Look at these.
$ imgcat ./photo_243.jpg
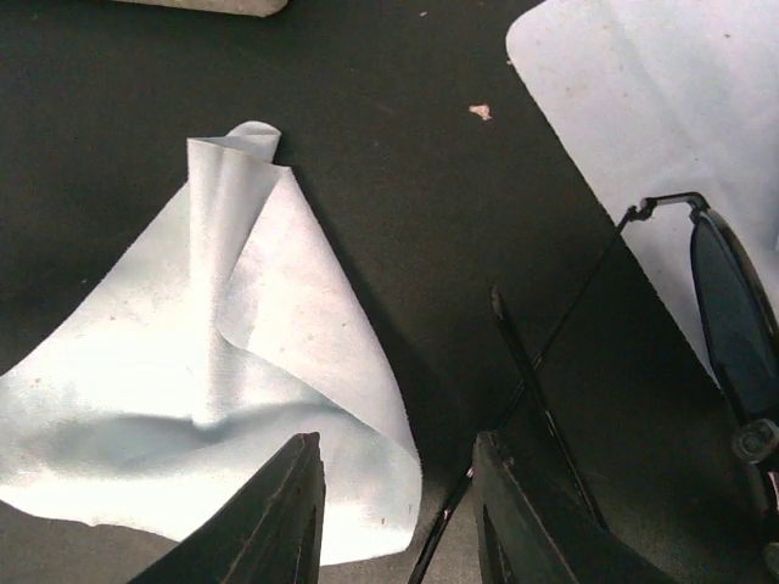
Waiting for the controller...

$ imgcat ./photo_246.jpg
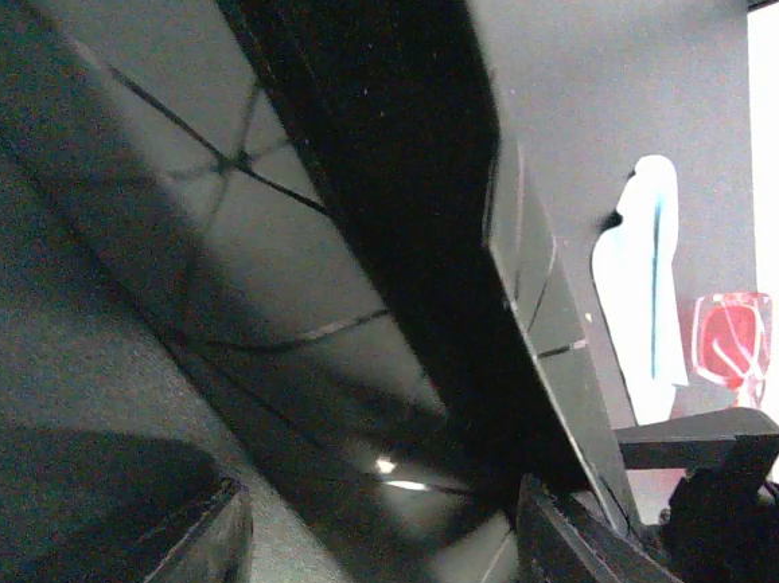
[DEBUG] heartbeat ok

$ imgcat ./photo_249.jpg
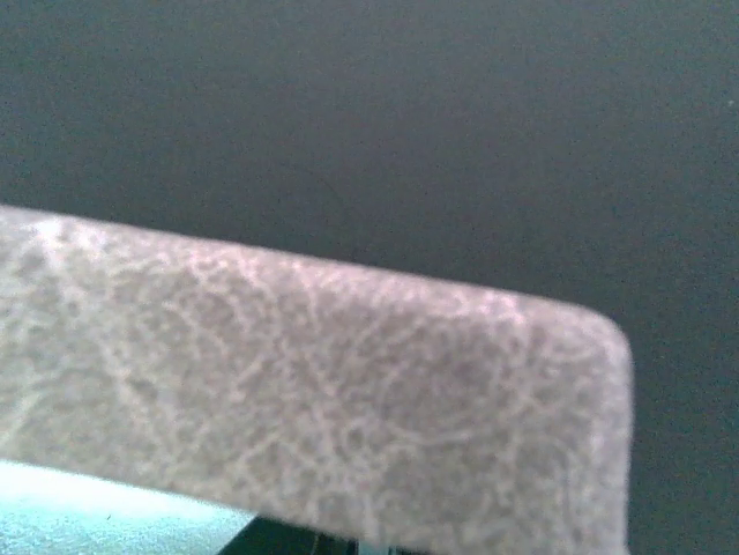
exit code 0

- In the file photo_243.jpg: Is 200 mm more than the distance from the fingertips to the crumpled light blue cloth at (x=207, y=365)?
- yes
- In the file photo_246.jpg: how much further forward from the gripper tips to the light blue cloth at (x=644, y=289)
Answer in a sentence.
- The remaining forward travel before the fingers are even with the light blue cloth at (x=644, y=289) is 191 mm.
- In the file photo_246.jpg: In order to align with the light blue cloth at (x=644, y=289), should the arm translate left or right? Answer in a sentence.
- Compared with the jaws, the light blue cloth at (x=644, y=289) is off to the right.
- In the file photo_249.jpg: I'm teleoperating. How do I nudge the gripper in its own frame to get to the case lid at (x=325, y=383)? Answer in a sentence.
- The TCP reaches the case lid at (x=325, y=383) after a tool-frame translation of 4 mm to the left, 53 mm up and 49 mm back.
